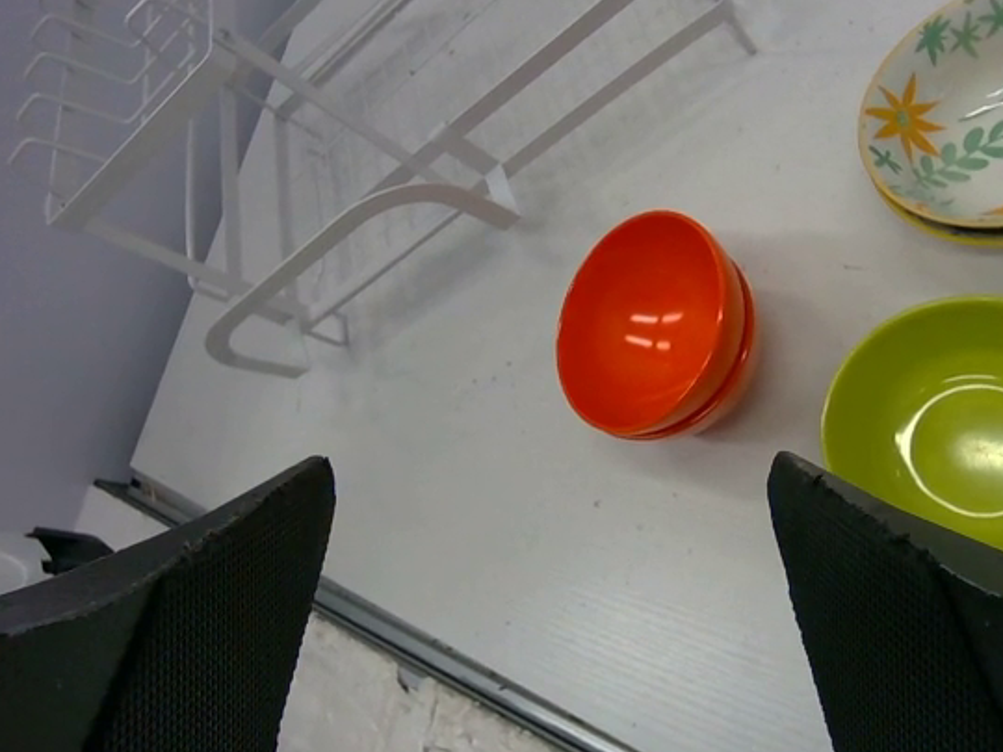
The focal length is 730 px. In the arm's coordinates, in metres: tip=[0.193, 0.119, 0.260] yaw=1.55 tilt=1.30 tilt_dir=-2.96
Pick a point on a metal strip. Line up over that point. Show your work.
Metal strip: at (489, 693)
Spot straight below the gripper: (869, 552)
Offset right in the picture ≈ -0.226 m
Offset up in the picture ≈ -0.070 m
Picture right, in the arm's axes = (cos(yaw), sin(yaw)) = (cos(1.55), sin(1.55)) = (0.021, 1.000)
Picture up, in the arm's axes = (-sin(yaw), cos(yaw)) = (-1.000, 0.021)
Move = offset right × picture right + offset up × picture up = -0.226 × (0.021, 1.000) + (-0.070) × (-1.000, 0.021) = (0.065, -0.227) m
Goal = tip + move = (0.193, 0.119) + (0.065, -0.227) = (0.258, -0.108) m
Distance to move = √(0.065² + (-0.227)²) = 0.236 m
Lined up already (within 0.02 m)? 0.236 ≥ 0.02, so no
